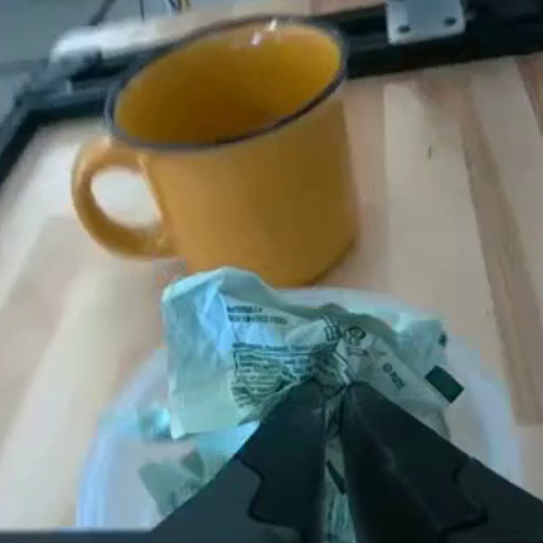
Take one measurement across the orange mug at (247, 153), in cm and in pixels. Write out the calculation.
True size ~ 12.8 cm
Edges: (74, 165), (347, 147)
Size in pixels = sqrt((347 - 74)**2 + (165 - 147)**2) = 274 px
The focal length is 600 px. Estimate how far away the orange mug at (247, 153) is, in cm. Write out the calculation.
Depth = focal length * true size / size in pixels = 600 * 12.8 / 274 = 28.0 cm
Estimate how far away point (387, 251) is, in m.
0.301
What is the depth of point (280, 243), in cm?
27.0
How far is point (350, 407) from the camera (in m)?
0.093
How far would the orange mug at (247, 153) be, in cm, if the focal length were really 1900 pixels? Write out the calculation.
Depth = focal length * true size / size in pixels = 1900 * 12.8 / 274 = 88.8 cm
